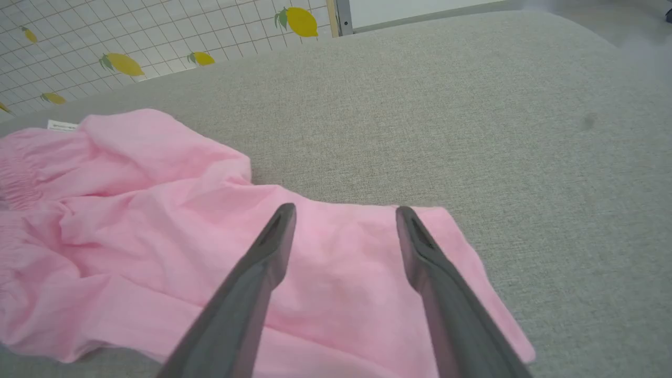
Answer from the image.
Report the depth value at the spot at pixel column 354, row 356.
Answer:
I'd estimate 0.13 meters.
What's the distance to the spot at pixel column 103, row 298 from the camera position?
Answer:
0.16 meters or so.
Give me the direct distance from the spot at pixel column 512, row 128 to the spot at pixel column 354, row 356.
Answer:
The distance is about 0.20 meters.
Between the spot at pixel column 512, row 128 and the spot at pixel column 145, row 355, which is nearer the lens?
Answer:
The spot at pixel column 145, row 355 sits closer.
Can you tell how far the spot at pixel column 296, row 354 is from the camera?
Answer:
0.13 meters, roughly.
i need the depth for the spot at pixel column 312, row 203
Answer:
Approximately 0.18 meters.
Is the spot at pixel column 616, row 274 more distant from the camera than 0.057 meters?
Answer:
Yes
Calculate the distance from the spot at pixel column 103, row 298 to the spot at pixel column 296, row 354.
Answer:
They're about 0.13 meters apart.
